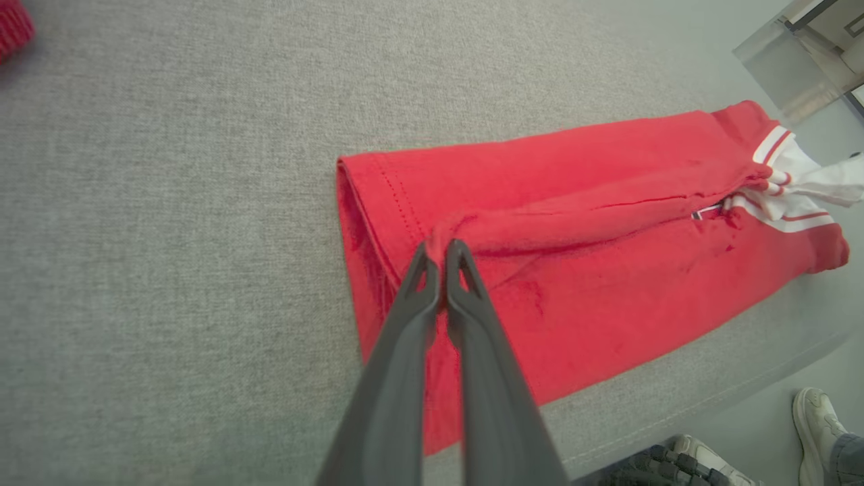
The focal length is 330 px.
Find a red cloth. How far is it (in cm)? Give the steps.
Position in the image: (616, 275)
Edge pixels: (579, 127), (613, 375)
Apparent size = √((613 − 579)² + (375 − 127)²) = 250 px
Actual size ≈ 14.4 cm
Depth = focal length × actual size / apparent size = 330 × 14.4 / 250 = 19.0 cm
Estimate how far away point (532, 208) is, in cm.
15.4
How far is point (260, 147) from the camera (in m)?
0.14
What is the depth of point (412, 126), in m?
0.17
